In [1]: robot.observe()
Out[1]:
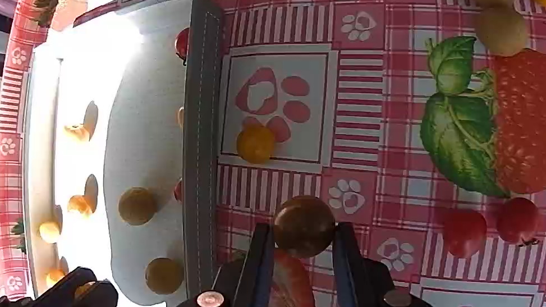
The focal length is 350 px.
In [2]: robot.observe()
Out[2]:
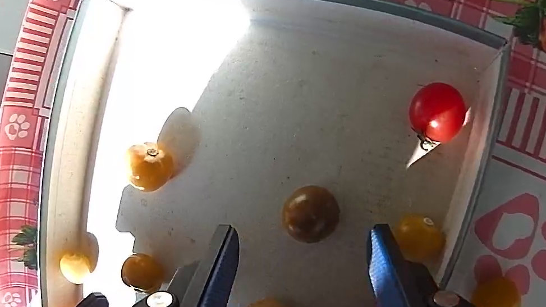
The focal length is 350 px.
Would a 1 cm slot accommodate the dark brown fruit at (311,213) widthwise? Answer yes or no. No.
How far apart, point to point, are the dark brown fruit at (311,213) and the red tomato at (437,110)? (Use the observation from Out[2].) Approximately 6.0 cm.
